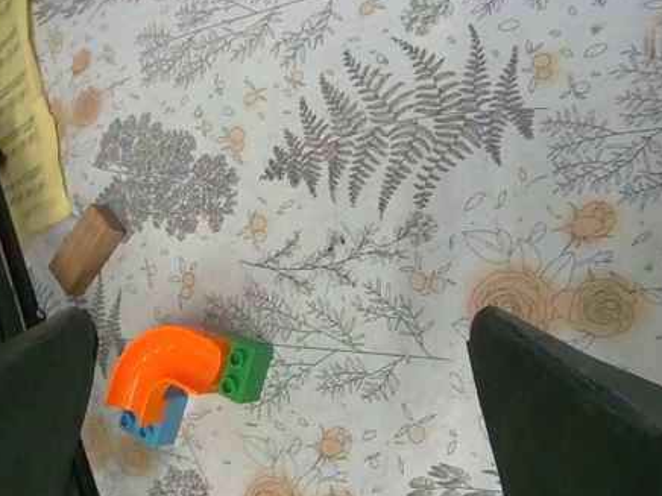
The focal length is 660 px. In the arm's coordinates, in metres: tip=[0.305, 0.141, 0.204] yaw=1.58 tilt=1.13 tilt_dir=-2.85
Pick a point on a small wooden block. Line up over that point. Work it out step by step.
Small wooden block: pixel (93, 240)
Spot straight below the gripper: (498, 337)
Error right in the image ≈ -0.259 m
Error up in the image ≈ 0.069 m
Image right, in the arm's axes = (cos(yaw), sin(yaw)) = (cos(1.58), sin(1.58)) = (-0.009, 1.000)
Image up, in the arm's axes = (-sin(yaw), cos(yaw)) = (-1.000, -0.009)
Move = error right × image right + error up × image up = -0.259 × (-0.009, 1.000) + 0.069 × (-1.000, -0.009) = (-0.067, -0.260) m
Target = tip + move = (0.305, 0.141) + (-0.067, -0.260) = (0.238, -0.119) m
Distance to move = √((-0.067)² + (-0.260)²) = 0.268 m
Lined up before the move (within 0.02 m)? 0.268 ≥ 0.02, so no
